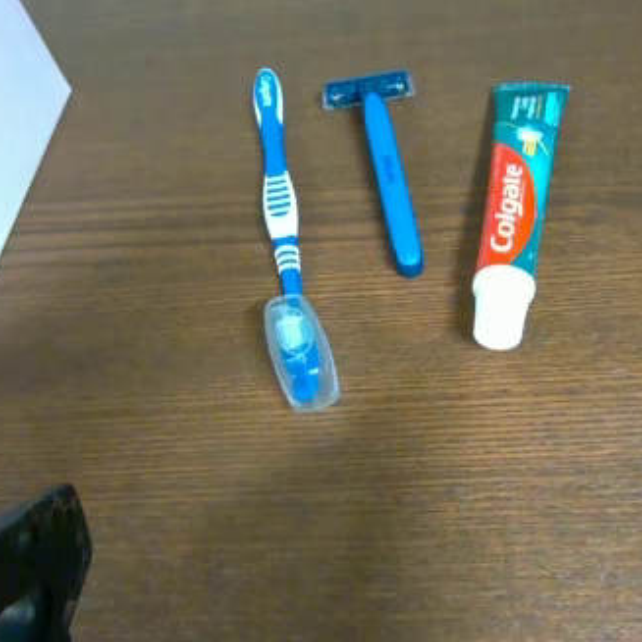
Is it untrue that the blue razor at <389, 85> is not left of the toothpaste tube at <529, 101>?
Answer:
yes
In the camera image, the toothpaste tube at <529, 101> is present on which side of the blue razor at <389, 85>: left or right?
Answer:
right
